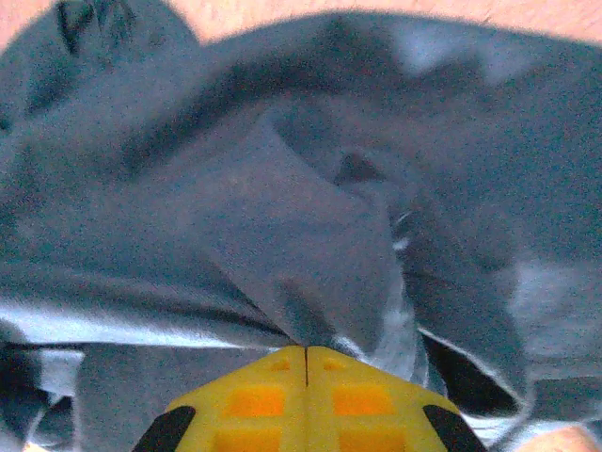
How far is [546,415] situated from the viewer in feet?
0.463

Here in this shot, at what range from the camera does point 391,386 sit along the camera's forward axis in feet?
0.229

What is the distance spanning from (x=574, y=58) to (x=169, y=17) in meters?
0.221

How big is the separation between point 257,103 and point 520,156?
0.125m

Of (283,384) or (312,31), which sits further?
(312,31)

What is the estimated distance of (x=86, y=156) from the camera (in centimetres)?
17.2

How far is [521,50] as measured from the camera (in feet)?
0.547

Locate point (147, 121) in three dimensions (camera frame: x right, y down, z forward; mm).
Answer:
(-72, -50, 171)

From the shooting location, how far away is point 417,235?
14.6 cm

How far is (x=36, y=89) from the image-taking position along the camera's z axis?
217 mm

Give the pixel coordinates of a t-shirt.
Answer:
(282, 217)

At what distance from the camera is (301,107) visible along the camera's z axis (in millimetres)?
177

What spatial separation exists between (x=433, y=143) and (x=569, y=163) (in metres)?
0.058

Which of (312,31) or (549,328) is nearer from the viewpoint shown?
(549,328)

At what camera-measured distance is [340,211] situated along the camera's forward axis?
0.431 ft

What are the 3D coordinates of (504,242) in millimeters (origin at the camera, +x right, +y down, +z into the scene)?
(85, 5, 153)

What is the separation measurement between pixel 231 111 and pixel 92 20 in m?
0.134

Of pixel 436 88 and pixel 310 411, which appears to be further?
pixel 436 88
